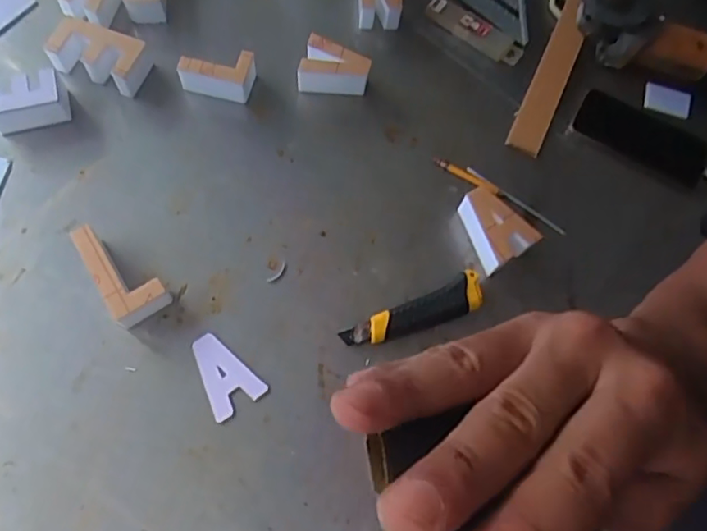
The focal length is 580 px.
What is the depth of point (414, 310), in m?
0.596
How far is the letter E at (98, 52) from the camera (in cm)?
71.2
